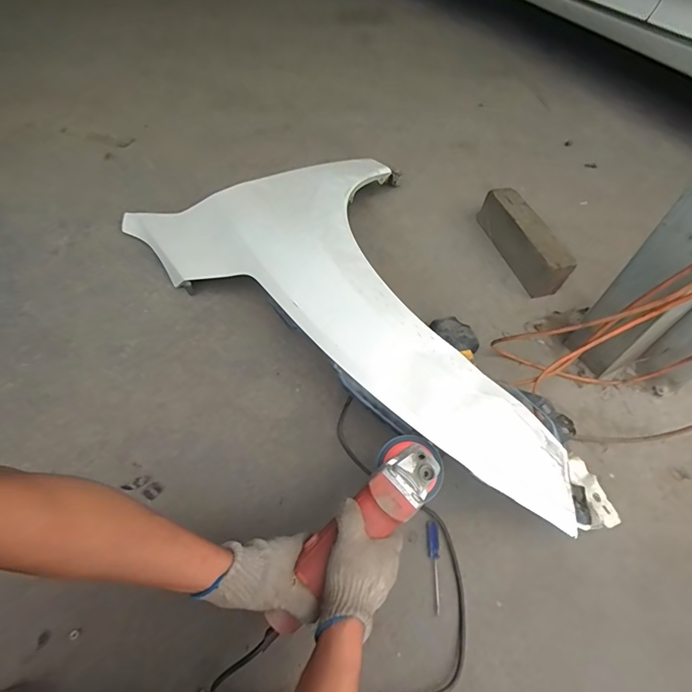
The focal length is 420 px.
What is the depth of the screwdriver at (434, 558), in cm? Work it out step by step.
Edges: (432, 520), (436, 615)
True size parallel to the image plane ≈ 14.0 cm
Size in pixels = √((436 − 432)² + (615 − 520)²) = 95 px
Depth = focal length × true size / size in pixels = 420 × 14.0 / 95 = 61.9 cm
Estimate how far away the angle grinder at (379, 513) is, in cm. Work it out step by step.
Edges: (434, 448), (265, 618)
True size parallel to the image plane ≈ 29.4 cm
Size in pixels = √((434 − 265)² + (618 − 448)²) = 240 px
Depth = focal length × true size / size in pixels = 420 × 29.4 / 240 = 51.5 cm
